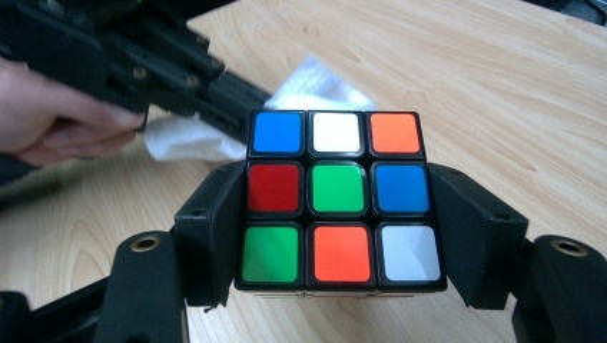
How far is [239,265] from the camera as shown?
0.245 feet

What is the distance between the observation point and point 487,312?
15.7cm

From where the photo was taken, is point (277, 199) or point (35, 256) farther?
point (35, 256)

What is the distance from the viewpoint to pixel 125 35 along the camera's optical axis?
0.15 metres

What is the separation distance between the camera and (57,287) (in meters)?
0.20

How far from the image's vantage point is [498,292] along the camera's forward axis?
6.6 cm

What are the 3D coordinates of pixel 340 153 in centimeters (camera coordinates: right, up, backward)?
(1.0, 0.5, -8.6)

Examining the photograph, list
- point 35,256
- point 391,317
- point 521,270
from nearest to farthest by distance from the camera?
point 521,270 < point 391,317 < point 35,256

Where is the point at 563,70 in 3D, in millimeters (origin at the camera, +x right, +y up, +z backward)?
(219, 85, -259)

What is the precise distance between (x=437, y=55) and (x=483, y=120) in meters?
0.09

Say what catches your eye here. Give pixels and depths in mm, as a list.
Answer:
- wipe (315,89): 150 mm
- cube (337,200): 80 mm

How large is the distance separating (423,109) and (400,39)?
0.358ft

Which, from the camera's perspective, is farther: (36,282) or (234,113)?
(36,282)

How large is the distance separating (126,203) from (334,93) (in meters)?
0.18

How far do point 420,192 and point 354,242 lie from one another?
22mm

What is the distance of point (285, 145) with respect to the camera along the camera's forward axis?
0.09 m

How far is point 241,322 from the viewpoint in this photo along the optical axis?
0.559 feet

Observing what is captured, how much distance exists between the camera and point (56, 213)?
237 millimetres
